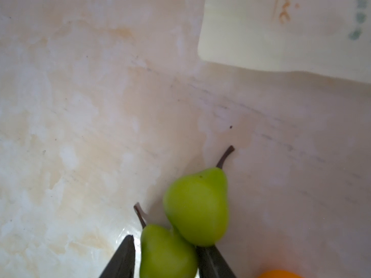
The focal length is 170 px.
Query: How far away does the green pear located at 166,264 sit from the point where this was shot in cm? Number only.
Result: 7.8
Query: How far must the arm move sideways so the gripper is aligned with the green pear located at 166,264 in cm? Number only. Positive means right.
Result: 0.1
